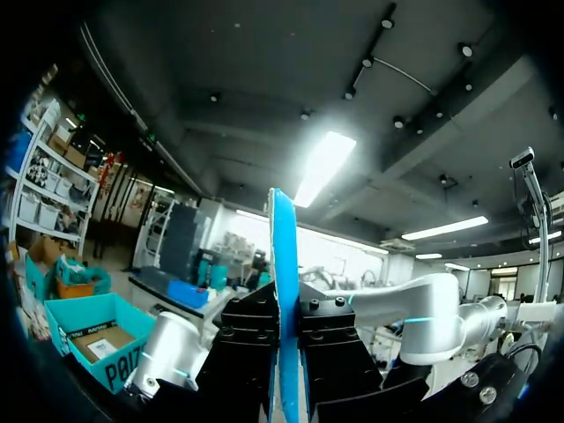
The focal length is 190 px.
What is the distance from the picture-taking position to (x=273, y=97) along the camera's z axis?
189.3 cm

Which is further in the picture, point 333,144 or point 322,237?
point 322,237

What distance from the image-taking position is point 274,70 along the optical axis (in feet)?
4.991

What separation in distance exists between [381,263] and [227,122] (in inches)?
198.91

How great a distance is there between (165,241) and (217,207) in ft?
10.293

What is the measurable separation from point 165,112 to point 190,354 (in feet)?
10.184

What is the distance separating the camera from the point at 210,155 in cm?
339.9

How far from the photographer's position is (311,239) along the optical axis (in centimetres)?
470.3

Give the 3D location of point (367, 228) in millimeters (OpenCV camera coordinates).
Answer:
(2089, 315, 4522)

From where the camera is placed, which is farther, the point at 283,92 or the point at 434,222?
the point at 434,222

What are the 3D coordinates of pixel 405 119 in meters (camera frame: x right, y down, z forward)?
(1.310, -1.076, 1.547)

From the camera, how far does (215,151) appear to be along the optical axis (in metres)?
3.197

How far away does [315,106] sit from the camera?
1867 millimetres

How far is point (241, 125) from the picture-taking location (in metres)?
2.316

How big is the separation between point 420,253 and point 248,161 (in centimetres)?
543.3

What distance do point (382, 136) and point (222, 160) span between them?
9.509 ft

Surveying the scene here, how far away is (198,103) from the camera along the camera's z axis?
7.187 feet

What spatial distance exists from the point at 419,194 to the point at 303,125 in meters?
2.032

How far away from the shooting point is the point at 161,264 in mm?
1487

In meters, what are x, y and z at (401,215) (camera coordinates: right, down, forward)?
(2.397, -0.023, 3.401)

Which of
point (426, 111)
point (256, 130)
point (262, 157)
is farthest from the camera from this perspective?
point (262, 157)

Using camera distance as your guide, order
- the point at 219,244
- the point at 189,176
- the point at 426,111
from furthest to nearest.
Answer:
the point at 219,244
the point at 189,176
the point at 426,111

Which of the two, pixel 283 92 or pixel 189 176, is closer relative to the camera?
pixel 283 92
